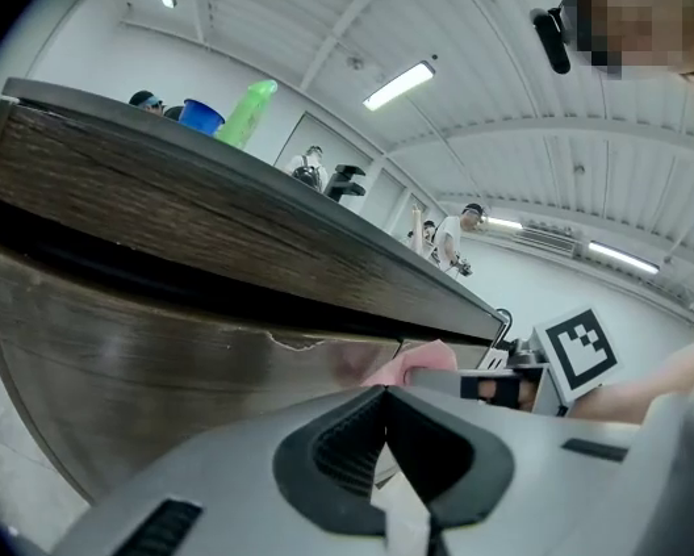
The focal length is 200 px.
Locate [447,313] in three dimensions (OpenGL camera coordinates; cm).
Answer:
(13.0, -4.6, -23.6)

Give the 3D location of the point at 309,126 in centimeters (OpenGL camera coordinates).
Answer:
(-72.9, 265.6, -310.1)

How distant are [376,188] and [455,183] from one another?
1.648 m

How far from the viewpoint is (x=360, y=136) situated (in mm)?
3413

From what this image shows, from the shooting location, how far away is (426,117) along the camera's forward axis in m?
2.061

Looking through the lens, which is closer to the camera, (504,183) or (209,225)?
(209,225)

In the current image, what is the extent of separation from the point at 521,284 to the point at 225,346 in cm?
485.8

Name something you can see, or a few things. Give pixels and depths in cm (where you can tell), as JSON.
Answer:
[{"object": "pink cloth", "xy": [408, 366], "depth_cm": 18.4}, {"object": "green bottle", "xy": [246, 109]}, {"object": "door", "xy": [153, 376]}]

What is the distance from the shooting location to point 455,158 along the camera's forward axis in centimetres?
249.8

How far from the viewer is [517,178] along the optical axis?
224.1cm

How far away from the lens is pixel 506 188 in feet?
8.608

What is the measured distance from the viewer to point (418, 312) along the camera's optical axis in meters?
0.203

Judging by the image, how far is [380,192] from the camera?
406.8 centimetres

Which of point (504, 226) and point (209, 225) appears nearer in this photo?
point (209, 225)

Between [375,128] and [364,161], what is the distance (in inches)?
27.13

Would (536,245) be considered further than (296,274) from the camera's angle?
Yes

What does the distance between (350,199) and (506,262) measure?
146.82 inches

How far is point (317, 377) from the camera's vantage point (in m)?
0.169
